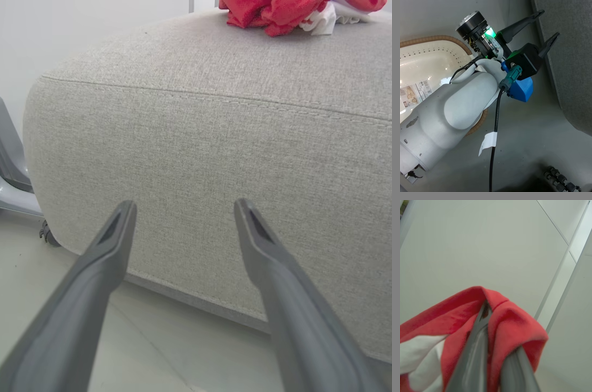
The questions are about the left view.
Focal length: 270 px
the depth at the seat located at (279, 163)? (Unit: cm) Around 18.7 centimetres.
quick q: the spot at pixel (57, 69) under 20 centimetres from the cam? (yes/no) No
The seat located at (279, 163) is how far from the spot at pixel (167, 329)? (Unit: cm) I get 31.8 centimetres.
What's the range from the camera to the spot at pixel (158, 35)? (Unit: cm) Looks like 27.0 centimetres.
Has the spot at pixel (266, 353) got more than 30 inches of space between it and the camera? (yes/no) No
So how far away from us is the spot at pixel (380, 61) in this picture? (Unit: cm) Looks like 19.6 centimetres.
